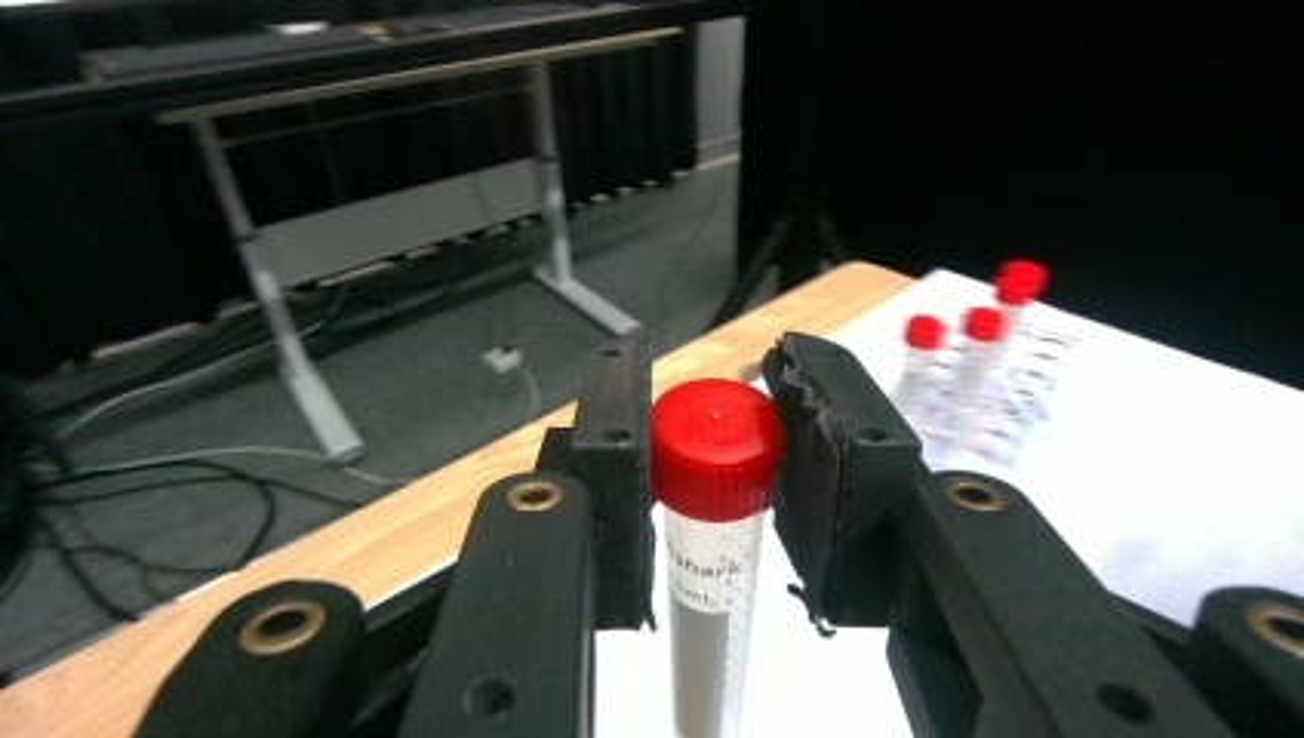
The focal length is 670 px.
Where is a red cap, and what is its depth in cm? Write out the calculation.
Position in the image: (711, 416)
Edge pixels: (716, 379), (716, 521)
Size in pixels = 521 - 379 = 142 px
Physical size ≈ 2.0 cm
Depth = focal length × physical size / size in pixels = 670 × 2.0 / 142 = 9.4 cm
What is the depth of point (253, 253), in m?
1.425
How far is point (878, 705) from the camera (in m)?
0.314
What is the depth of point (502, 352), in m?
1.701
